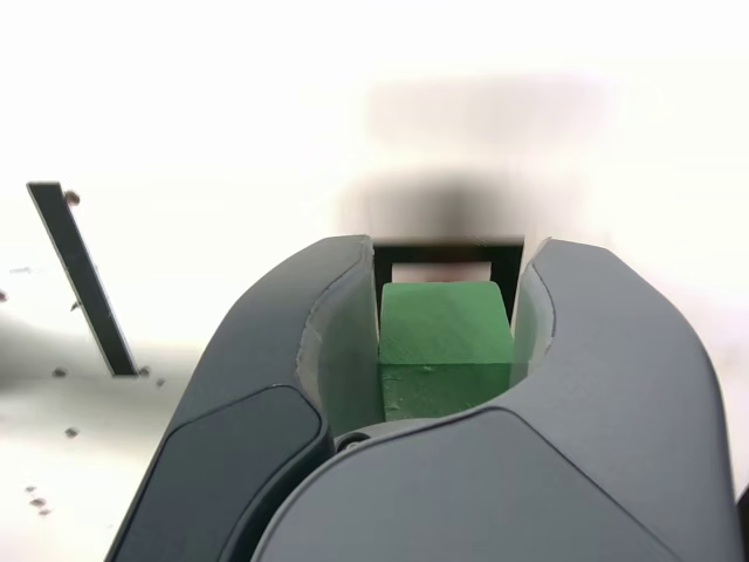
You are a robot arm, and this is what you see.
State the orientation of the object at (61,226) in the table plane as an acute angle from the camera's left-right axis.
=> 87°
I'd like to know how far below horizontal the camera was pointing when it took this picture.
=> 58°
